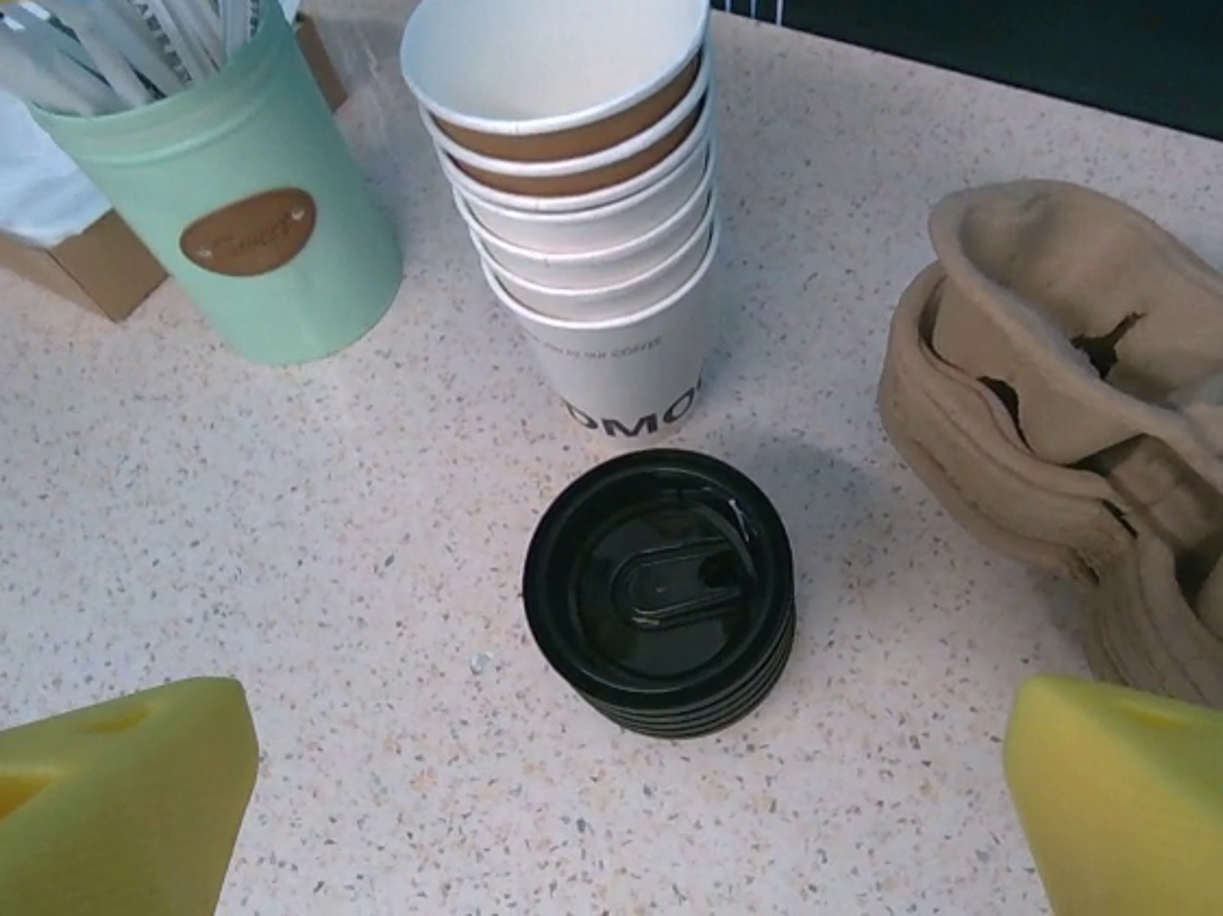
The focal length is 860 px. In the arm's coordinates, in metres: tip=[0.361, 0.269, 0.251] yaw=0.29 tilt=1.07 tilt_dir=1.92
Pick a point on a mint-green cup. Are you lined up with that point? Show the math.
Mint-green cup: at (231, 175)
Going straight down, the gripper lands at: (702, 900)
Gap right in the image ≈ -0.170 m
Gap up in the image ≈ 0.247 m
Image right, in the arm's axes = (cos(yaw), sin(yaw)) = (cos(0.29), sin(0.29)) = (0.958, 0.286)
Image up, in the arm's axes = (-sin(yaw), cos(yaw)) = (-0.286, 0.958)
Move = gap right × image right + gap up × image up = -0.170 × (0.958, 0.286) + 0.247 × (-0.286, 0.958) = (-0.234, 0.188) m
Target = tip + move = (0.361, 0.269) + (-0.234, 0.188) = (0.127, 0.457) m
Length of the move = √((-0.234)² + 0.188²) = 0.300 m
Lined up (within 0.02 m)? 0.300 ≥ 0.02, so no
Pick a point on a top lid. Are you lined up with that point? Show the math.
Top lid: at (658, 566)
Going straight down, the gripper lands at: (702, 900)
Gap right in the image ≈ -0.008 m
Gap up in the image ≈ 0.099 m
Image right, in the arm's axes = (cos(yaw), sin(yaw)) = (cos(0.29), sin(0.29)) = (0.958, 0.286)
Image up, in the arm's axes = (-sin(yaw), cos(yaw)) = (-0.286, 0.958)
Move = gap right × image right + gap up × image up = -0.008 × (0.958, 0.286) + 0.099 × (-0.286, 0.958) = (-0.036, 0.093) m
Target = tip + move = (0.361, 0.269) + (-0.036, 0.093) = (0.325, 0.362) m
Length of the move = √((-0.036)² + 0.093²) = 0.100 m
Lined up (within 0.02 m)? 0.100 ≥ 0.02, so no
